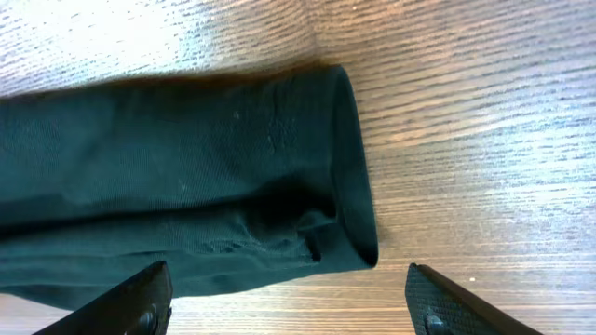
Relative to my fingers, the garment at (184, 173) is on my left.
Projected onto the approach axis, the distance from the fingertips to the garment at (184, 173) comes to 0.05 metres.
